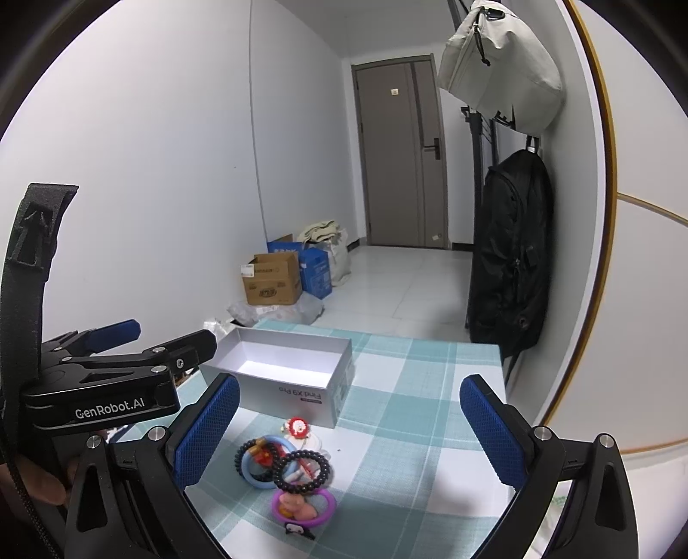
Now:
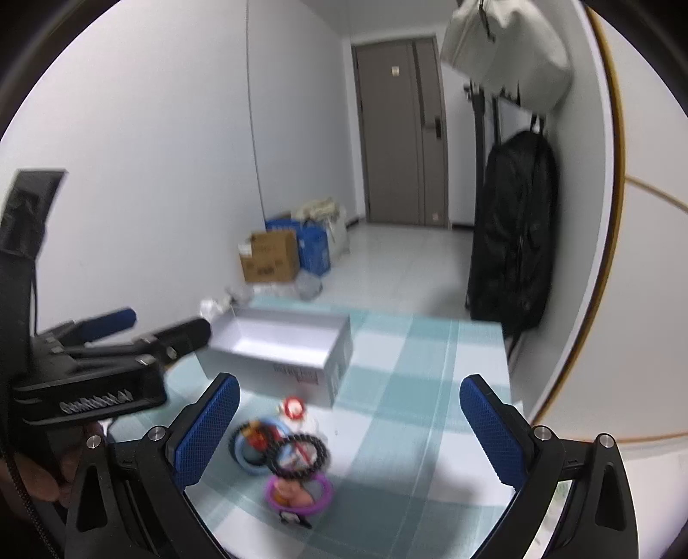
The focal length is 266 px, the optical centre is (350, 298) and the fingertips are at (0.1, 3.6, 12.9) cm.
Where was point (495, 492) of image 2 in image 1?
[491, 504]
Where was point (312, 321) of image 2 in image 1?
[315, 343]
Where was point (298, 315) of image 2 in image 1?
[301, 336]
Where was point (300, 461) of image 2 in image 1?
[304, 476]
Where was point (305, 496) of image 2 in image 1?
[309, 509]
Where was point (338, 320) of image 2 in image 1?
[340, 342]
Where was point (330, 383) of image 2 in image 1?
[333, 403]
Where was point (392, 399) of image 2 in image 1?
[392, 418]
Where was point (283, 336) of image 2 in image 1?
[287, 358]
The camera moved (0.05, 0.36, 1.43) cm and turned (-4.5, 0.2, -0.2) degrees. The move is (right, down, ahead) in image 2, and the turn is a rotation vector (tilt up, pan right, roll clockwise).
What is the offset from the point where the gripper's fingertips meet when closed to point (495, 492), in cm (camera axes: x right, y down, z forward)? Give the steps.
Same point in image 1: (491, 504)
Lens distortion: too large to triangulate
Depth by eye ≈ 15.4 cm
Right of the camera ≈ 12.3 cm
Down from the camera ≈ 16.4 cm
Offset = (right, down, depth) - fingertips = (12.3, 16.4, 15.4) - (0.1, 3.6, 12.9) = (12.2, 12.8, 2.5) cm
Is that point where the fingertips would close? no
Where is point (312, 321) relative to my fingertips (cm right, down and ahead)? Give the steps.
Same point in image 1: (315, 343)
Lens distortion: small
With the camera's turn undone = (315, 343) rotated by (4.5, -0.2, 0.2) degrees = (314, 322)
Parallax in x = 314 - 312 = 2 px, too small to triangulate
Depth by eye ≈ 33.8 cm
Right of the camera = (x - centre x) × depth / focal length = (312 - 350) × 33.8 / 266 = -4.8 cm
Down from the camera = (y - centre y) × depth / focal length = (321 - 298) × 33.8 / 266 = 2.9 cm
Offset = (right, down, depth) - fingertips = (-4.8, 2.9, 33.8) - (0.1, 3.6, 12.9) = (-4.9, -0.7, 20.9) cm
Is that point where the fingertips would close? no
